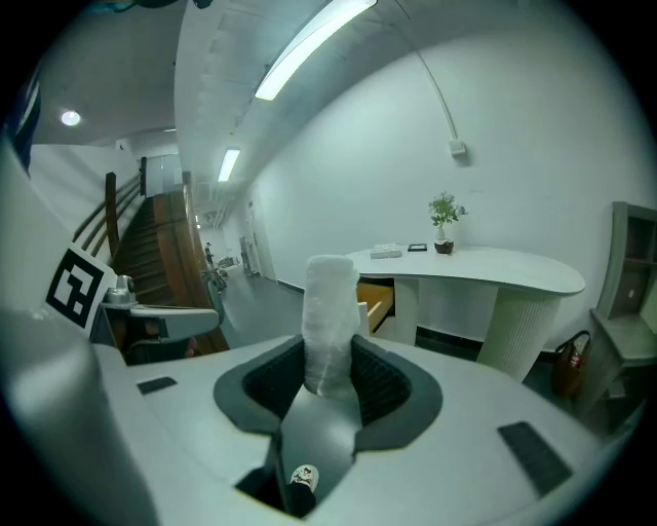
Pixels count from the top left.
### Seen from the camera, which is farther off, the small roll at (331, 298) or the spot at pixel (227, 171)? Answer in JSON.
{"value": "spot at pixel (227, 171)"}

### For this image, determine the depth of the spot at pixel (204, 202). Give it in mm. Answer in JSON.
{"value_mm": 3420}

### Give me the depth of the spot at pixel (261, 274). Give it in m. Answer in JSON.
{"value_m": 3.781}

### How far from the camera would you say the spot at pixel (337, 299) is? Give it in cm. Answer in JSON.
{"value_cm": 9.4}

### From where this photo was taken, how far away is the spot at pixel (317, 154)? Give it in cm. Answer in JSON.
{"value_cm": 142.3}

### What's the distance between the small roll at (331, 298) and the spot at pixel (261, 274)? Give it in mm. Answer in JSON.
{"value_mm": 4084}

